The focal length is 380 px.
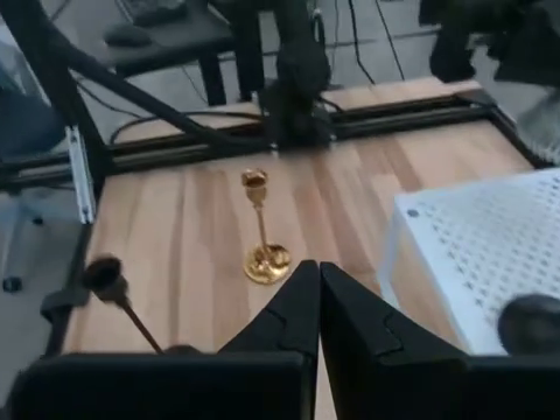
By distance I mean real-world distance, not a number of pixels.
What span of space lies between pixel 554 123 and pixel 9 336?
1.804 metres

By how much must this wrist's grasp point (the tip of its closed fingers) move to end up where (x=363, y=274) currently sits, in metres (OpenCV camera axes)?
(0.100, 0.068, 0.396)

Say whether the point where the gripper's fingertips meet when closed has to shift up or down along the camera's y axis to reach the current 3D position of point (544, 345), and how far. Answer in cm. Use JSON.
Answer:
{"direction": "down", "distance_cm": 7.3}

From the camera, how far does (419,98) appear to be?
772 mm

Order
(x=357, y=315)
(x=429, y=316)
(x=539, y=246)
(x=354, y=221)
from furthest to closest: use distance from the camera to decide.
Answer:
1. (x=354, y=221)
2. (x=429, y=316)
3. (x=539, y=246)
4. (x=357, y=315)

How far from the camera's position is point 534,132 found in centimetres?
29.1

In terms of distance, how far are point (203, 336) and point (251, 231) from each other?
0.174 meters

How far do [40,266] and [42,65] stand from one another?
1.446 m

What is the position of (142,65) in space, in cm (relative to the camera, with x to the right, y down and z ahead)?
(-33.2, -34.9, 91.4)

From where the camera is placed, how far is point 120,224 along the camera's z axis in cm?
60.5

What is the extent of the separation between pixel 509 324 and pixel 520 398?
285mm

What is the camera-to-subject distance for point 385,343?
0.198 feet

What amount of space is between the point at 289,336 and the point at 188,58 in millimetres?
1009

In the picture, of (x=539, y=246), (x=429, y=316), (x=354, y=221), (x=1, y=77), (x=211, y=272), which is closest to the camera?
(x=539, y=246)

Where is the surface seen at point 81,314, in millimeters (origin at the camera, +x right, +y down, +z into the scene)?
(-262, 137, 495)

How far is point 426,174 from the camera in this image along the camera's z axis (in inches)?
24.87

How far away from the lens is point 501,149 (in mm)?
656

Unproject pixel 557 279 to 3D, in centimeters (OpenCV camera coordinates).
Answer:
(22.7, 5.7, 30.4)

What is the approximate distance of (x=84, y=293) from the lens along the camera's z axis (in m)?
0.510

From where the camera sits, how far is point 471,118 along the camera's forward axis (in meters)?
0.725

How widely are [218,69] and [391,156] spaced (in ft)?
1.872

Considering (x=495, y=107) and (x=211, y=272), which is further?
(x=495, y=107)

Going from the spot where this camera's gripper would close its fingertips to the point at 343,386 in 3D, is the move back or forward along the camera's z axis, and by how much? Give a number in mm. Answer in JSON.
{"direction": "back", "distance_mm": 33}

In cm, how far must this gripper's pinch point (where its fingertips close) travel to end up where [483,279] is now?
25.8

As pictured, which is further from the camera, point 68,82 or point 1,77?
point 1,77

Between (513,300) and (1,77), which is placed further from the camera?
(1,77)

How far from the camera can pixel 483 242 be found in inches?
13.24
